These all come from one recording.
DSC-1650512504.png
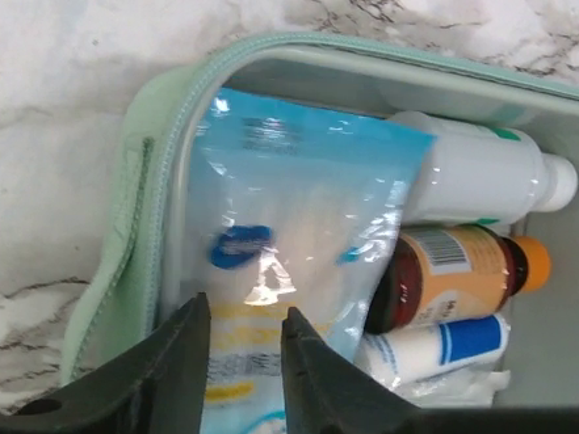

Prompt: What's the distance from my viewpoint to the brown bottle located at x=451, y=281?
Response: 8.4 inches

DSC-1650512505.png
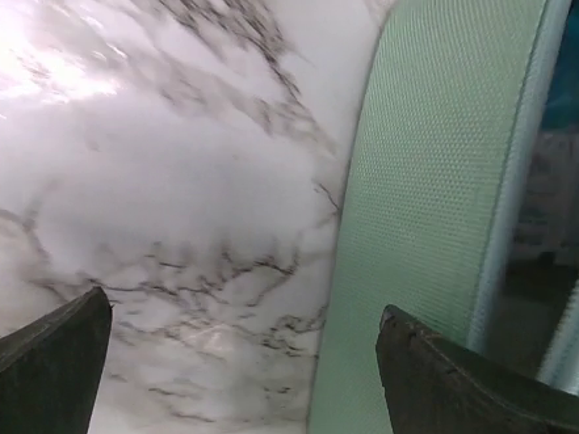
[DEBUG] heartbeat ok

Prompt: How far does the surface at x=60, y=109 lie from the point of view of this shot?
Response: 6.2 inches

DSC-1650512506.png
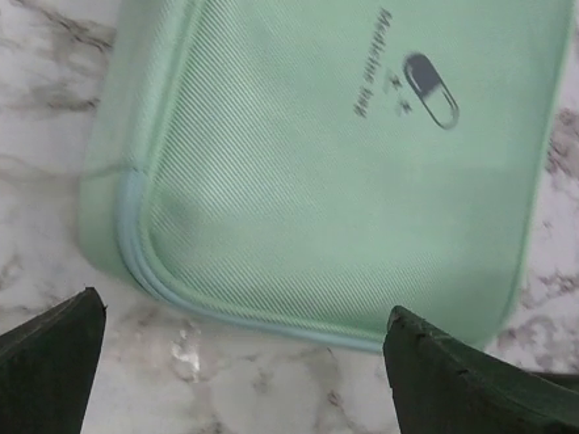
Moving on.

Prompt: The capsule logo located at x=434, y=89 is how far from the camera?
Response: 10.3 inches

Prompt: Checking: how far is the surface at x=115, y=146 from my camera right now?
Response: 7.9 inches

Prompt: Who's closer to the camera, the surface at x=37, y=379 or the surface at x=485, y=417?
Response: the surface at x=485, y=417

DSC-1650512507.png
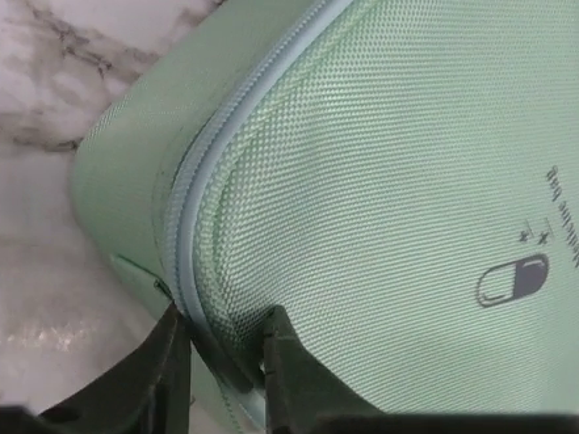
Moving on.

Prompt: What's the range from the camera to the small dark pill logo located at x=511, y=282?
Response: 7.9 inches

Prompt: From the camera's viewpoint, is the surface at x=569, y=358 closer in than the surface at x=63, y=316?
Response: no

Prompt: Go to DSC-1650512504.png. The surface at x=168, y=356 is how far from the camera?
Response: 4.2 inches

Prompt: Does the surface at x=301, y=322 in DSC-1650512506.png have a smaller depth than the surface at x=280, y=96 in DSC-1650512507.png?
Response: no

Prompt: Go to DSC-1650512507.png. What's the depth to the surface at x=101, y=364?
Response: 8.0 inches

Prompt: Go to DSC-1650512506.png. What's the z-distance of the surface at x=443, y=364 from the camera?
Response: 4.0 inches

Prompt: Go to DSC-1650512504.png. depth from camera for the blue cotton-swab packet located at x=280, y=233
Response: 6.8 inches

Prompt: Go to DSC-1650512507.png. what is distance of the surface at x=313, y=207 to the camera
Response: 5.5 inches

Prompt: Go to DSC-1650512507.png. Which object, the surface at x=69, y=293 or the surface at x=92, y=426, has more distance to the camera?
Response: the surface at x=69, y=293

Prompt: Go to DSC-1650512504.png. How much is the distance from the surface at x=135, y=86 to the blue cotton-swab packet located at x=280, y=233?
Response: 3.2 inches

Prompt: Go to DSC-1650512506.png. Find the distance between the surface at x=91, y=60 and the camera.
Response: 10.3 inches

